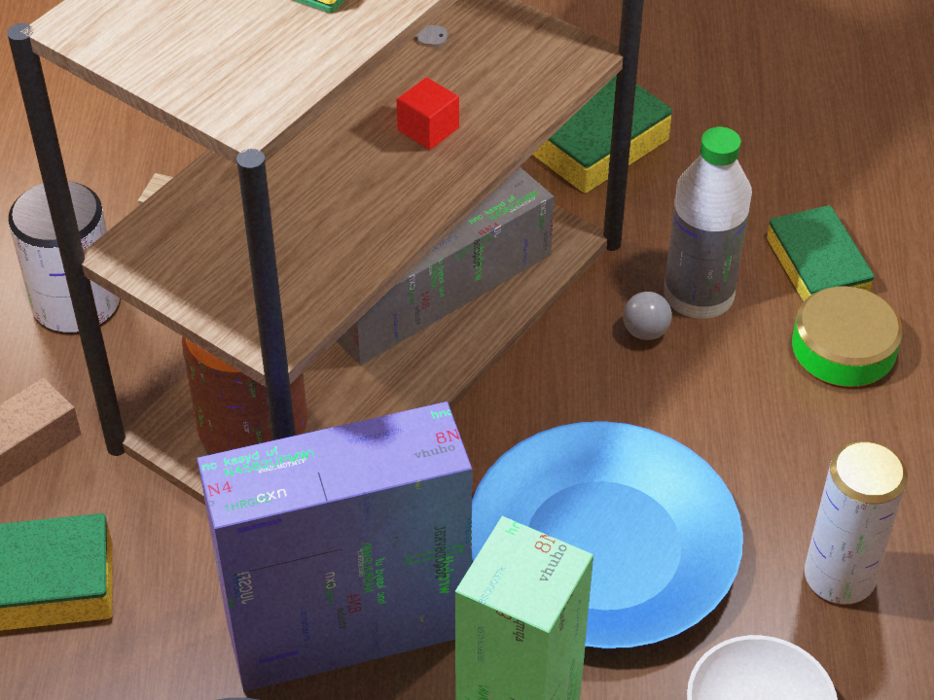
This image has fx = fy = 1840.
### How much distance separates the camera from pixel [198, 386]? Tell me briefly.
About 1.36 m from the camera.

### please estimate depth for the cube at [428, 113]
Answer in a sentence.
It's about 1.33 m away.

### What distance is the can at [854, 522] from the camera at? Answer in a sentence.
The depth is 1.27 m.

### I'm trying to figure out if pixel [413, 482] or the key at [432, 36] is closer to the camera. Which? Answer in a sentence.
Pixel [413, 482] is closest.

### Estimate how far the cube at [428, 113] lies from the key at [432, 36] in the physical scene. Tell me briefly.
Just about 0.12 m.

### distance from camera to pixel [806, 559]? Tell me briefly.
1.38 m or so.

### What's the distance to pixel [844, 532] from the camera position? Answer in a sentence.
The depth is 1.28 m.

